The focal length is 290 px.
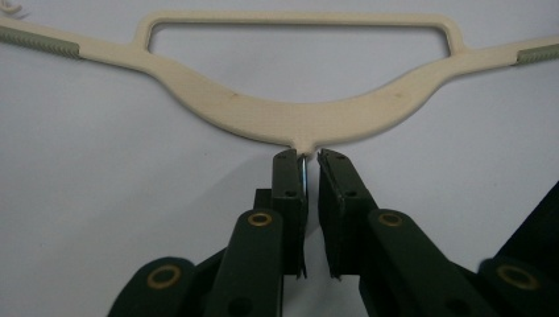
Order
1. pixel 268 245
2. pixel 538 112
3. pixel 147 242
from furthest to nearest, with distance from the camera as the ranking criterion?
pixel 538 112
pixel 147 242
pixel 268 245

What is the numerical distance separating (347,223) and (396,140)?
0.206 ft

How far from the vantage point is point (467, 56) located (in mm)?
134

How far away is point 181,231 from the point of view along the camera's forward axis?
105mm

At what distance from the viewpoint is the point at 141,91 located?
127 millimetres

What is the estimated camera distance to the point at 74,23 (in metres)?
0.141

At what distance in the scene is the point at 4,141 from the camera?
0.382 feet

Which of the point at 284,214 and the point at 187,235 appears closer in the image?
the point at 284,214

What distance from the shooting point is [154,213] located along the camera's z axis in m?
0.107

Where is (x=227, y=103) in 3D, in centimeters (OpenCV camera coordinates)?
(-2.2, -2.4, 12.3)

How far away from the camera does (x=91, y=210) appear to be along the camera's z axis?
0.350 feet

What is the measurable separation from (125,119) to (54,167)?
0.106 ft

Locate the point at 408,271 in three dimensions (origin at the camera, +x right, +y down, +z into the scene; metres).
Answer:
(0.023, 0.021, 0.052)

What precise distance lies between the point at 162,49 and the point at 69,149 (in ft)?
0.199

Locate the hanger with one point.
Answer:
(297, 122)

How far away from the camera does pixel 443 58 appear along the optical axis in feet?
0.449

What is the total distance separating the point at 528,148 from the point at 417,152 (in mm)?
48

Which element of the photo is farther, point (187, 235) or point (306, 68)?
point (306, 68)
